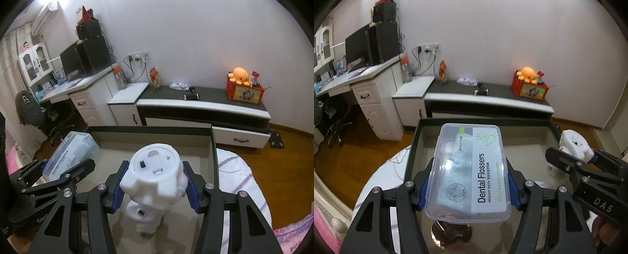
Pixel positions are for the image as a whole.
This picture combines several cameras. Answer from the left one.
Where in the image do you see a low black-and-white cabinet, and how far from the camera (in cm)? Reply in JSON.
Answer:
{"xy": [204, 105], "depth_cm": 83.4}

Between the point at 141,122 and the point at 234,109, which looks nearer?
the point at 234,109

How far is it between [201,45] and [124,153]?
1058 millimetres

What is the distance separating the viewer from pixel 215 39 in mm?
674

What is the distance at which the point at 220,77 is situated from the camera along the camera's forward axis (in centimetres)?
91.9

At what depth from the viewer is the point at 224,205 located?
0.06 m

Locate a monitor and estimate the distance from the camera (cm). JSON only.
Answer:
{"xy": [78, 58], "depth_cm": 79.5}

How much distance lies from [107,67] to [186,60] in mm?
769

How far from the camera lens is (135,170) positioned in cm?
8.5

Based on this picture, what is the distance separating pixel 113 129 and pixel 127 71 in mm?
1153

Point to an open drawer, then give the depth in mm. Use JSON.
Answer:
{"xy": [241, 137], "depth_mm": 819}

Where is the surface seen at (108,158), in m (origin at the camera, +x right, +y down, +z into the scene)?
(-0.103, 0.056, 0.254)

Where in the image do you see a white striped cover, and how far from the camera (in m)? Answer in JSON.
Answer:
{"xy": [239, 175], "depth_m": 0.172}

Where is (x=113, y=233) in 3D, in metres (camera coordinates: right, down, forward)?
(-0.068, 0.165, 0.141)

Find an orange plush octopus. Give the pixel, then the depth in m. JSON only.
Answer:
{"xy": [240, 76], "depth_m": 0.673}

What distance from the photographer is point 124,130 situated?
24.7 cm

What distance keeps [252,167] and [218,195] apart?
111.1 centimetres

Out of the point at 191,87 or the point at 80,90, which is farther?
the point at 191,87

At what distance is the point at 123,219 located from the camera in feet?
0.52

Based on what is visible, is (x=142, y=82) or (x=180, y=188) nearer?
(x=180, y=188)

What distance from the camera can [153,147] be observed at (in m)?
0.10

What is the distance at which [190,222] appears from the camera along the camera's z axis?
14.1 cm
